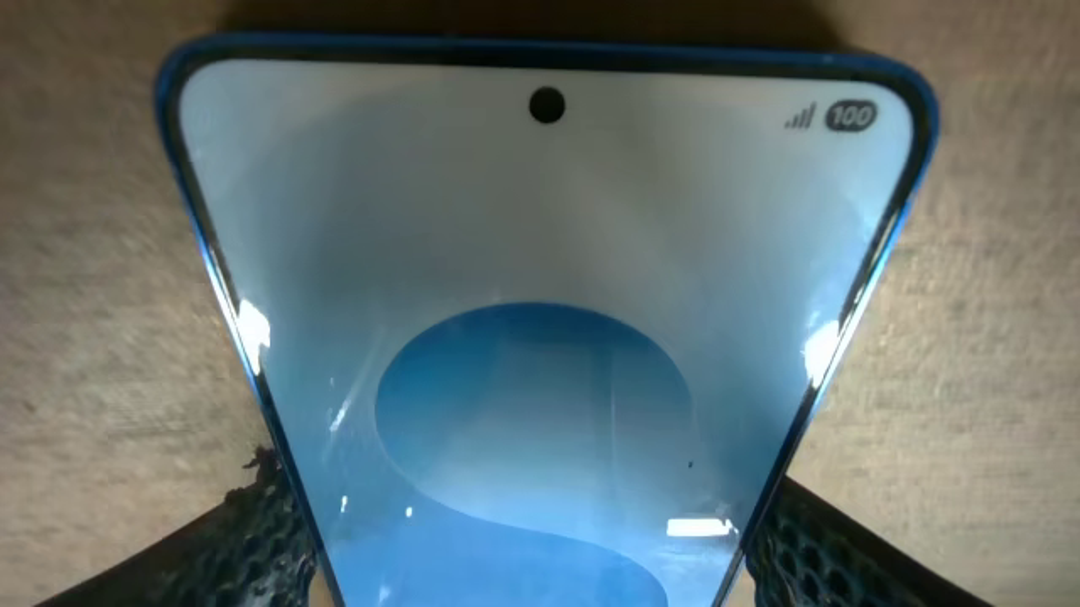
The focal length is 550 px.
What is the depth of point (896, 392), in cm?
9.1
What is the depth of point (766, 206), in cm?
5.9
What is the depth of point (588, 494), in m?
0.09
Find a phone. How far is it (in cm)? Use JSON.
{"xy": [545, 238], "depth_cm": 6.1}
